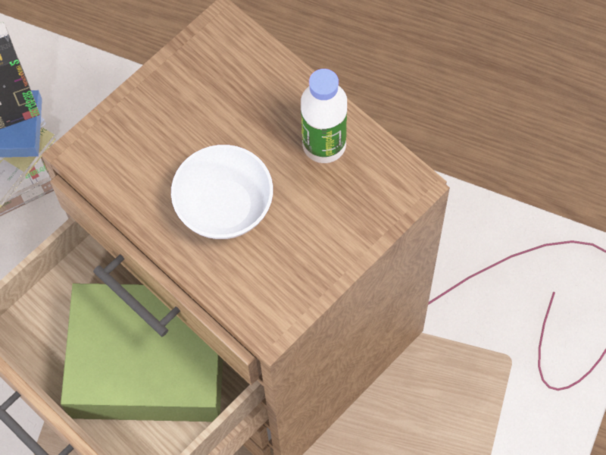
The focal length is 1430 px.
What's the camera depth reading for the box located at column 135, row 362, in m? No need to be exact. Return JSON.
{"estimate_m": 1.6}
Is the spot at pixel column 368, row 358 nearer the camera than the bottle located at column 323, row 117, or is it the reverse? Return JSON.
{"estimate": "bottle located at column 323, row 117"}
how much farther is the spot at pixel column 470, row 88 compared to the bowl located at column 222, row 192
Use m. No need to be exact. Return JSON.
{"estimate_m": 1.4}
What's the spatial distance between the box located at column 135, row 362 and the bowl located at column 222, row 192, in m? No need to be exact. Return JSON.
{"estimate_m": 0.2}
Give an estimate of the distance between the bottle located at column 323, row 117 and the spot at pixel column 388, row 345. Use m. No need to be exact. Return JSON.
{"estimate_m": 0.5}
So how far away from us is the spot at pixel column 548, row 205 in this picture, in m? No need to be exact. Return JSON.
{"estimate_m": 2.9}
